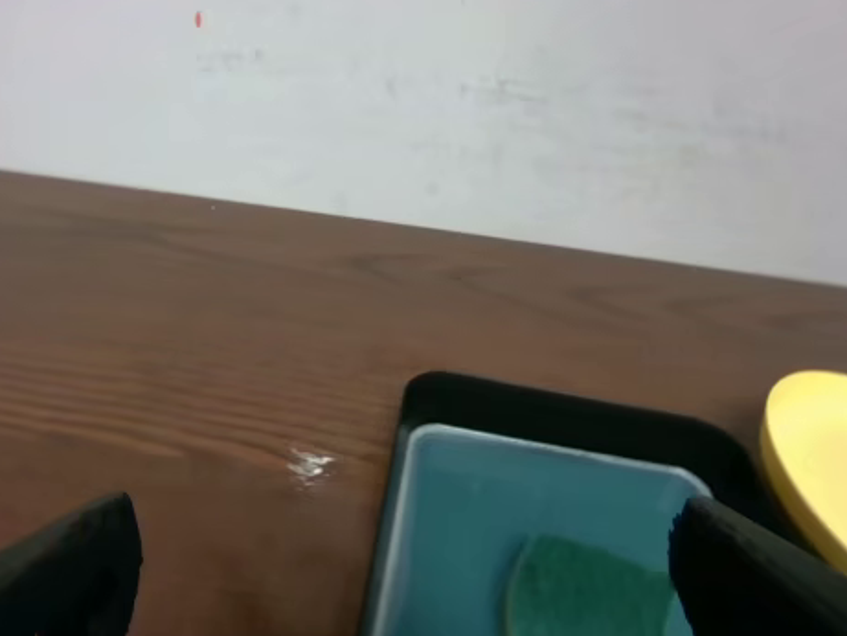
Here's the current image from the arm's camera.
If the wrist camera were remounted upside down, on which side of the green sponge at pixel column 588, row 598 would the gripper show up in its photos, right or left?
right
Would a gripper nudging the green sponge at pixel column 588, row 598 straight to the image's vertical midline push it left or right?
left
